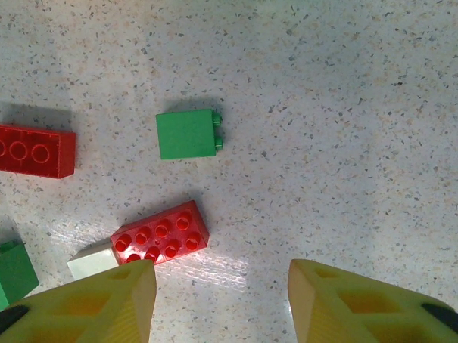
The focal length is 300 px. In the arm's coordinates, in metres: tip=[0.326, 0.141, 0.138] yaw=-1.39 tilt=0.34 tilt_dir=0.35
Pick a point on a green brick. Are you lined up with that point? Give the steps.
Green brick: pixel (188, 135)
Spot straight below the gripper: (230, 190)
Gap right in the picture: about -0.028 m
Gap up in the picture: about 0.041 m
Picture right, in the arm's axes = (cos(yaw), sin(yaw)) = (cos(-1.39), sin(-1.39)) = (0.180, -0.984)
Picture up, in the arm's axes = (-sin(yaw), cos(yaw)) = (0.984, 0.180)
Move = gap right * picture right + gap up * picture up = -0.028 * (0.180, -0.984) + 0.041 * (0.984, 0.180) = (0.035, 0.035) m
New position = tip + move = (0.326, 0.141) + (0.035, 0.035) = (0.361, 0.176) m
Distance to move = sqrt(0.035^2 + 0.035^2) = 0.049 m
Lined up (within 0.02 m)? 0.049 >= 0.02, so no
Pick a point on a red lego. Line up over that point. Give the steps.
Red lego: pixel (9, 148)
Spot straight below the gripper: (230, 190)
Gap right in the picture: about -0.152 m
Gap up in the picture: about 0.034 m
Picture right, in the arm's axes = (cos(yaw), sin(yaw)) = (cos(-1.39), sin(-1.39)) = (0.180, -0.984)
Picture up, in the arm's axes = (-sin(yaw), cos(yaw)) = (0.984, 0.180)
Move = gap right * picture right + gap up * picture up = -0.152 * (0.180, -0.984) + 0.034 * (0.984, 0.180) = (0.006, 0.156) m
New position = tip + move = (0.326, 0.141) + (0.006, 0.156) = (0.332, 0.297) m
Distance to move = sqrt(0.006^2 + 0.156^2) = 0.156 m
Lined up already (within 0.02 m)? 0.156 >= 0.02, so no
